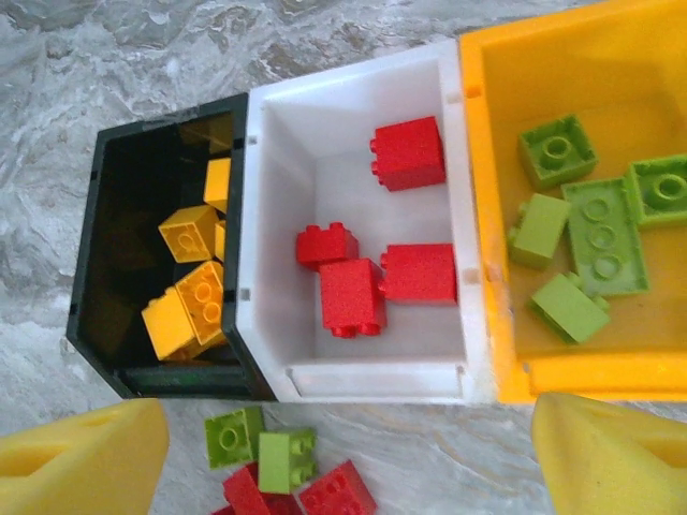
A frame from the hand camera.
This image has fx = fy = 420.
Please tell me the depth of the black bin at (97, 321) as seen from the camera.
26.9 cm

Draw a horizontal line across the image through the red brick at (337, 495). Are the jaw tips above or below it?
above

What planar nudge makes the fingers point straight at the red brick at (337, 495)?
left by 0.5 cm, down by 14.8 cm

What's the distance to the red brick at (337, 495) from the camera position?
23.3 cm

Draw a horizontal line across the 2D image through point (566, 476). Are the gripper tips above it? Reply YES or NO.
YES

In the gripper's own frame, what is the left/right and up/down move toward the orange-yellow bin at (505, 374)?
right by 6.9 cm, down by 5.2 cm

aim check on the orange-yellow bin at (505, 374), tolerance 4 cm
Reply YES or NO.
NO

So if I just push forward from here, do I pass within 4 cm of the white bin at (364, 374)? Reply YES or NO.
NO

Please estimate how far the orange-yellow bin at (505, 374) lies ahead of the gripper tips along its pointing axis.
7.3 cm

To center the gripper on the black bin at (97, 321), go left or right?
left

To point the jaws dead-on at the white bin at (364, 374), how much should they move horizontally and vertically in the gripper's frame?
right by 1.0 cm, down by 7.8 cm

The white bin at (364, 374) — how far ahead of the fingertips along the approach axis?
10.4 cm

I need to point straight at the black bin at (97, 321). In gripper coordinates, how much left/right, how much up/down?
left by 16.1 cm, down by 8.0 cm

